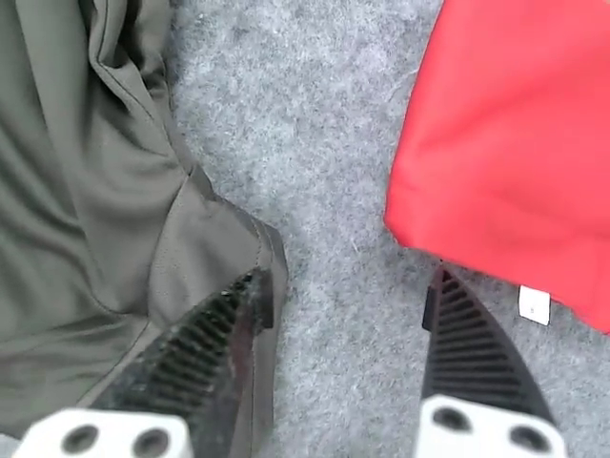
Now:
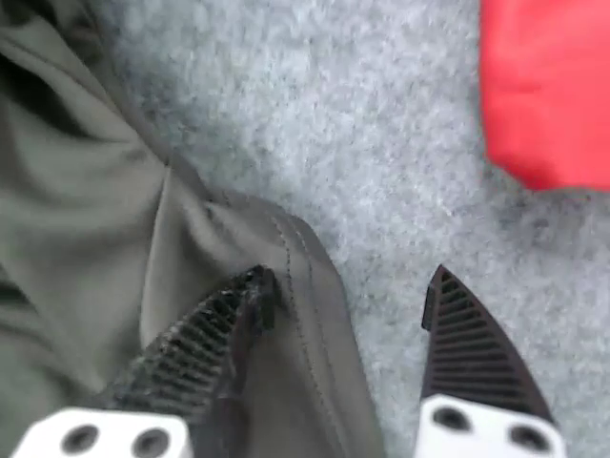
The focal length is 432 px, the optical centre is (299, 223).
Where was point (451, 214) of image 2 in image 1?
[356, 249]
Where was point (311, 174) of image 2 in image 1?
[276, 201]
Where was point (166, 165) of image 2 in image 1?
[188, 175]
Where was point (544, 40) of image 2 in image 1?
[427, 163]
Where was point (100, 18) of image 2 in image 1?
[168, 67]
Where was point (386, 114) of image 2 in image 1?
[332, 177]
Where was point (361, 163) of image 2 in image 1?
[309, 203]
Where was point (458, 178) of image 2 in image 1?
[367, 228]
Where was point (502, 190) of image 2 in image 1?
[391, 242]
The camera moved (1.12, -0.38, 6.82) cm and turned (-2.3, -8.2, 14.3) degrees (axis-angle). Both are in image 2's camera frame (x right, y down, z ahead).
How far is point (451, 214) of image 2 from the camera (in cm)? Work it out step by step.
Match in image 1: (356, 249)
Lens distortion: small
Without the rotation = (356, 249) rotated by (2.3, 8.2, -14.3) degrees = (423, 209)
Shift in x = 423 - 451 = -28 px
Pixels from centre = 423 - 299 = 124 px
Depth = (focal length × move right - pixels from centre × move ahead) / shift = (432 × 1.12 - 124 × 6.82) / (-28) = (483.84 - 845.68) / (-28) = -361.84 / (-28) = 12.9 cm
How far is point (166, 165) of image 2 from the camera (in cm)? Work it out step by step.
Match in image 1: (188, 175)
Lens distortion: small
Without the rotation = (188, 175) rotated by (2.3, 8.2, -14.3) degrees = (241, 180)
Shift in x = 241 - 166 = 75 px
Pixels from centre = 241 - 299 = -58 px
Depth = (focal length × move right - pixels from centre × move ahead) / shift = (432 × 1.12 - (-58) × 6.82) / 75 = (483.84 - (-395.56)) / 75 = 879.4 / 75 = 11.7 cm
